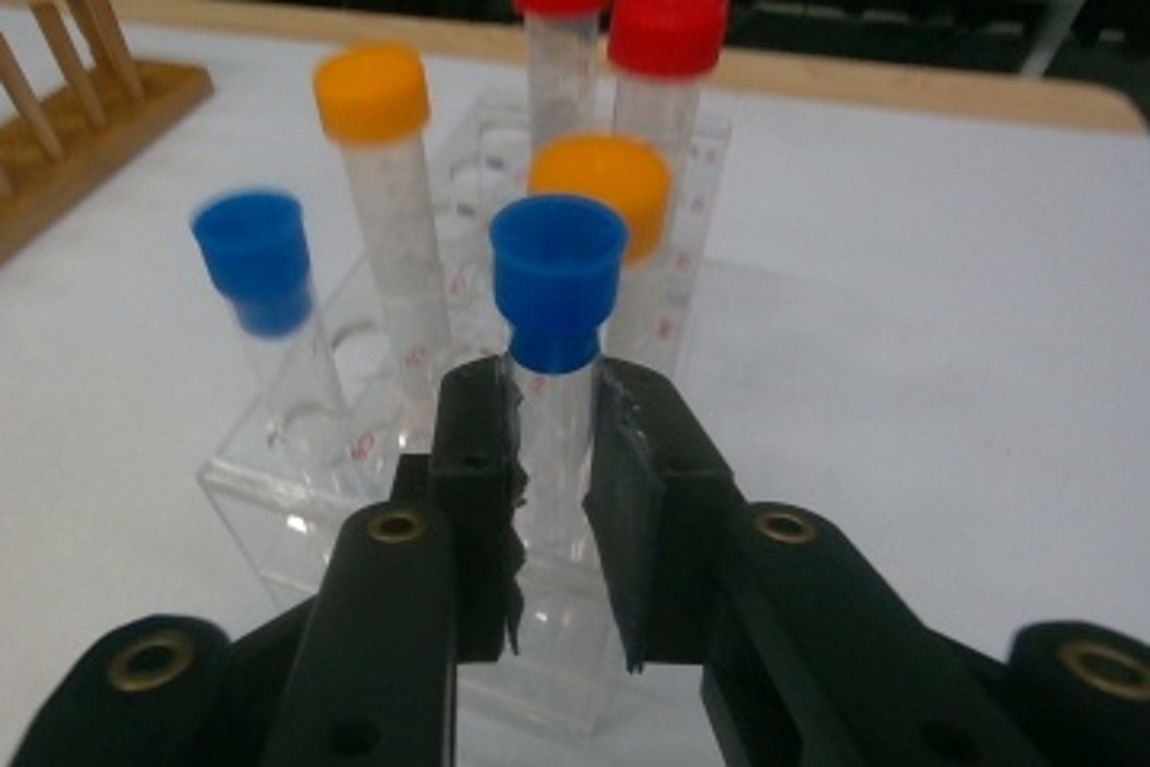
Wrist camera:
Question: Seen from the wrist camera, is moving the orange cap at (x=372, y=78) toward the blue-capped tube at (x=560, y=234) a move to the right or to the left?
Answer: right

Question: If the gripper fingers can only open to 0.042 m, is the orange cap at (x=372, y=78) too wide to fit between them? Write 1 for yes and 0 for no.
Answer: 0

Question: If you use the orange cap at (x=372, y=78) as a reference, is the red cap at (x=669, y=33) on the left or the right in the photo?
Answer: right

